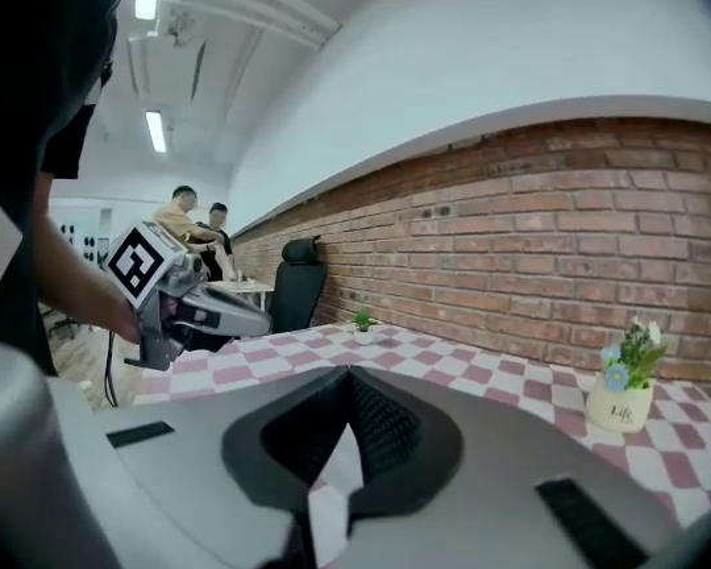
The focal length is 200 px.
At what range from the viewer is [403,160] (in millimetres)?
743

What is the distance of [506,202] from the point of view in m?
0.488

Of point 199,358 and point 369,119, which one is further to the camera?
point 369,119

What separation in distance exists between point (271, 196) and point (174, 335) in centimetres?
165.1

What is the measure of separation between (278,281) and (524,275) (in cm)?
128.9

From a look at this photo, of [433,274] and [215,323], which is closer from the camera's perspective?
[215,323]

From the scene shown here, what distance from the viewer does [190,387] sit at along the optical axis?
29.4 cm

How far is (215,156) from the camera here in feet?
10.080

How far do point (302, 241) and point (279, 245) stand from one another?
0.704 meters

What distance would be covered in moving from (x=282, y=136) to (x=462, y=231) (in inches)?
66.81

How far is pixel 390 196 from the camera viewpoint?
0.812m

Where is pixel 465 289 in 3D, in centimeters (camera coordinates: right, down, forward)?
(36.1, 1.8, 60.4)

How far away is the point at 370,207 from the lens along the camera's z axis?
901mm

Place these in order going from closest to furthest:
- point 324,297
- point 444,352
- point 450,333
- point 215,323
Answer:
1. point 215,323
2. point 444,352
3. point 450,333
4. point 324,297

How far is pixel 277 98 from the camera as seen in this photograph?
1.621 m

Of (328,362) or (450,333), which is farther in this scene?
(450,333)

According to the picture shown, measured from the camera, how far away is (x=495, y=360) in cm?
47.8

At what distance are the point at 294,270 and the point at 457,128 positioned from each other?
42.52 inches

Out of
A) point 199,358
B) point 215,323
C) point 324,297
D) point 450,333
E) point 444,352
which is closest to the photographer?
point 215,323

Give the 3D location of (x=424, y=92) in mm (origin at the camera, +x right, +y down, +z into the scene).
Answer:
(245, -660, 493)

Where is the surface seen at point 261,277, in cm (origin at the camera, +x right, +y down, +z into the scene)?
(-109.5, -7.6, 217.1)

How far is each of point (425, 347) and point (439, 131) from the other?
0.684 metres

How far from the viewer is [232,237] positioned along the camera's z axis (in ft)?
10.984
